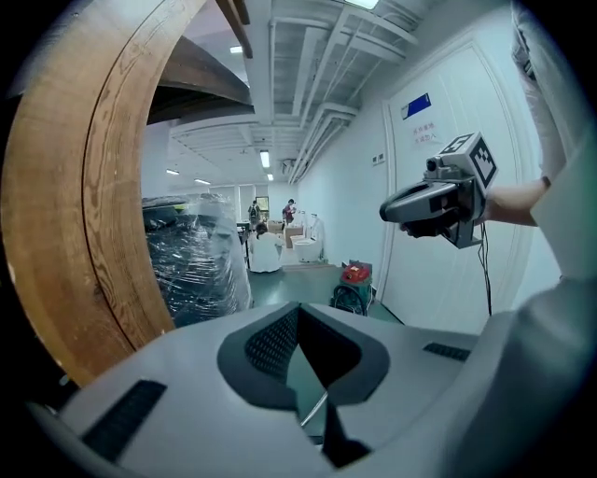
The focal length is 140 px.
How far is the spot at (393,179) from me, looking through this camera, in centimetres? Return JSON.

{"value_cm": 107.8}

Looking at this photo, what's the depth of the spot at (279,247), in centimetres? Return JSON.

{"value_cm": 237.1}

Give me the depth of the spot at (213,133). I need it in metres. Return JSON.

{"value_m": 2.194}

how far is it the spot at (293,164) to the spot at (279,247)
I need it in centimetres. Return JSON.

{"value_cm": 319.5}

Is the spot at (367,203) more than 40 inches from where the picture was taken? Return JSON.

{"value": true}

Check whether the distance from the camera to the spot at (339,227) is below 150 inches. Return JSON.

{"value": true}

